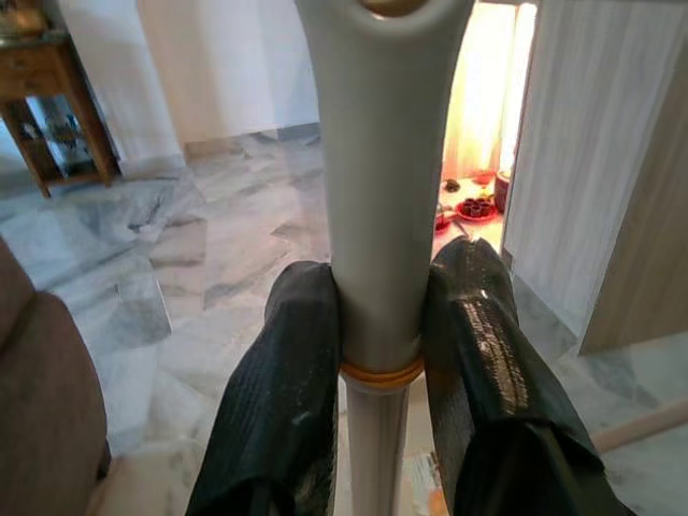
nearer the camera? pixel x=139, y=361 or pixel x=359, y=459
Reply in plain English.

Pixel x=359, y=459, I think.

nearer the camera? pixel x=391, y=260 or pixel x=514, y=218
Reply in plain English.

Pixel x=391, y=260, I think.

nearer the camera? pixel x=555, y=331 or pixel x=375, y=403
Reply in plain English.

Pixel x=375, y=403, I think.

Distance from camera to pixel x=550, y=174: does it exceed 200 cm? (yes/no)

no

